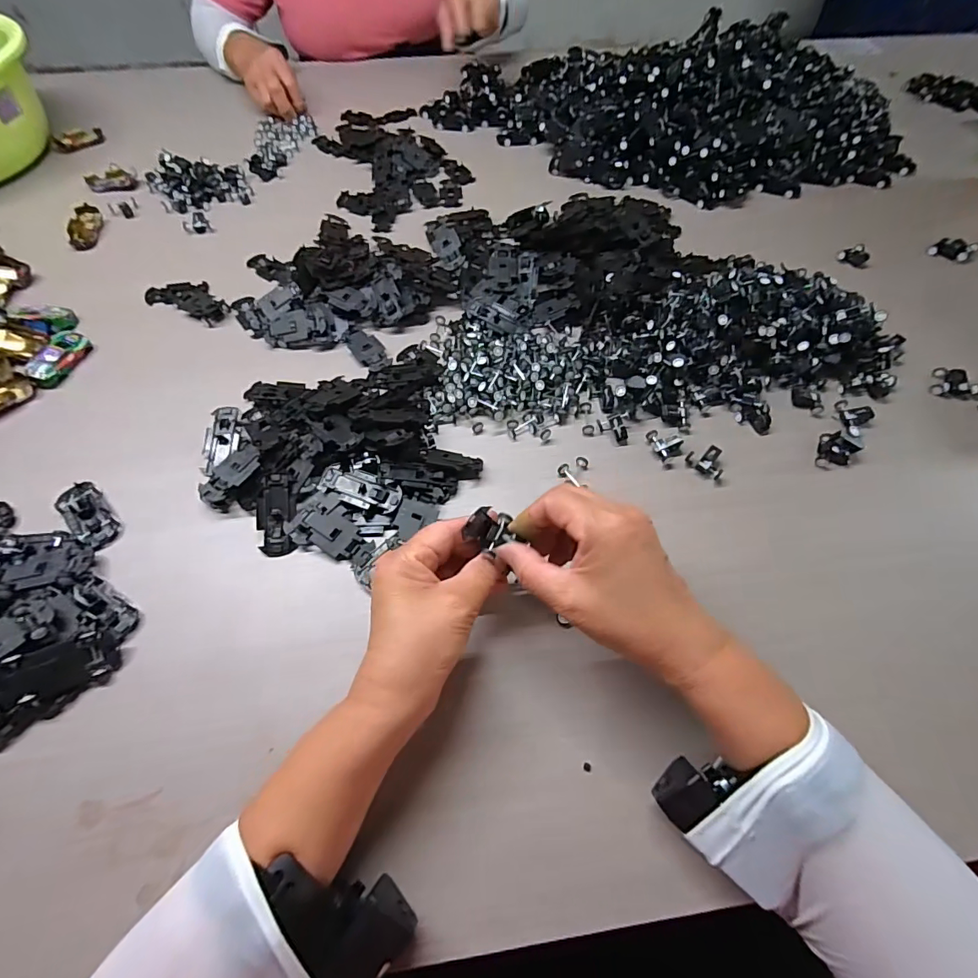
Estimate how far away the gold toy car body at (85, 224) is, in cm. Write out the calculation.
Opposite edges: (85, 203), (85, 251)
Actual size ≈ 6.0 cm
Size in the image = 251 - 203 = 48 px
Focal length ≈ 470 px
Distance = focal length * actual size / size in the image = 470 * 6.0 / 48 = 58.8 cm
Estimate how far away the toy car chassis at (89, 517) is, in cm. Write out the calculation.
Opposite edges: (69, 487), (108, 547)
Actual size ≈ 5.8 cm
Size in the image = sqrt((108 - 69)^2 + (547 - 487)^2) = 72 px
Distance = focal length * actual size / size in the image = 470 * 5.8 / 72 = 37.9 cm
